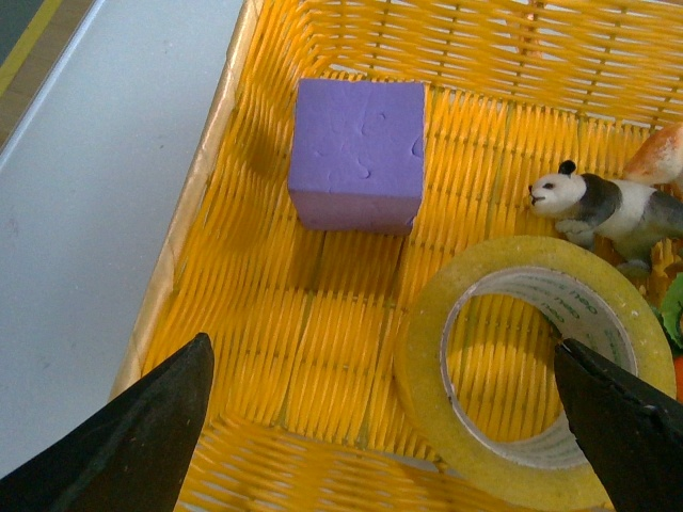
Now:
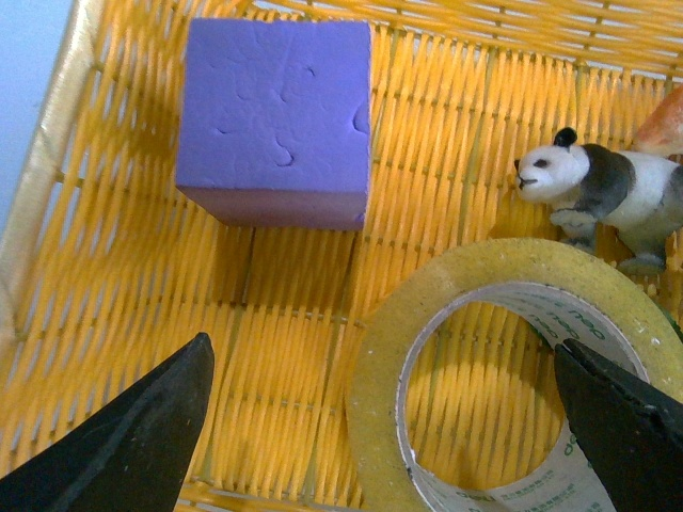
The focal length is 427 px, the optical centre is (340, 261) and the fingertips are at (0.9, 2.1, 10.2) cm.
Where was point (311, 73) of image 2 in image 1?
[382, 116]
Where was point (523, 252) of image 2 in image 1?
[534, 245]
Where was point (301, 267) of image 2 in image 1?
[360, 263]
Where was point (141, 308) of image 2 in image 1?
[239, 289]
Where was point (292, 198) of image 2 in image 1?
[367, 202]
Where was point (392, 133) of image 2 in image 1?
[432, 164]
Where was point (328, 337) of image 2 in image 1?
[380, 318]
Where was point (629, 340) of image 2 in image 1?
[614, 311]
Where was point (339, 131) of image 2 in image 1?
[402, 156]
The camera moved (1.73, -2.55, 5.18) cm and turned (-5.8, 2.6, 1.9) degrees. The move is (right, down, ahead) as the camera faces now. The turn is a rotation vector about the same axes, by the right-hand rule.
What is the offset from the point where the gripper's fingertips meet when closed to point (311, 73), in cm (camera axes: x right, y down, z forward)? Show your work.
In image 1: (382, 116)
Lens distortion: small
With the camera's turn undone = (382, 116) rotated by (5.8, -2.6, -1.9) degrees = (358, 65)
Disparity in x = 358 - 311 = 47 px
Pixels from centre = 358 - 340 = 18 px
Depth = (focal length * move right - pixels from centre * move ahead) / disparity = (427 * 1.73 - 18 * 5.18) / 47 = (738.71 - 93.24) / 47 = 645.47 / 47 = 13.7 cm
Right of the camera = (x - centre x) * depth / focal length = (311 - 340) * 13.7 / 427 = -0.9 cm
Down from the camera = (y - centre y) * depth / focal length = (73 - 261) * 13.7 / 427 = -6.0 cm
From the fingertips = (right, down, depth) - fingertips = (-0.9, -6.0, 13.7) - (0.9, 2.1, 10.2) = (-1.8, -8.1, 3.5) cm
Is that point where the fingertips would close? no
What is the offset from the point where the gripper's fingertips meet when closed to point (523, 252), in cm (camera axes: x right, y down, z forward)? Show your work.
In image 1: (534, 245)
Lens distortion: small
With the camera's turn undone = (534, 245) rotated by (5.8, -2.6, -1.9) degrees = (511, 196)
Disparity in y = 196 - 252 = -56 px
Pixels from centre = 196 - 261 = -65 px
Depth = (focal length * move down - pixels from centre * move ahead) / disparity = (427 * (-2.55) - (-65) * 5.18) / (-56) = (-1088.85 - (-336.7)) / (-56) = -752.15 / (-56) = 13.4 cm
Right of the camera = (x - centre x) * depth / focal length = (523 - 340) * 13.4 / 427 = 5.7 cm
Down from the camera = (y - centre y) * depth / focal length = (252 - 261) * 13.4 / 427 = -0.3 cm
From the fingertips = (right, down, depth) - fingertips = (5.7, -0.3, 13.4) - (0.9, 2.1, 10.2) = (4.8, -2.4, 3.2) cm
Is that point where the fingertips would close? no
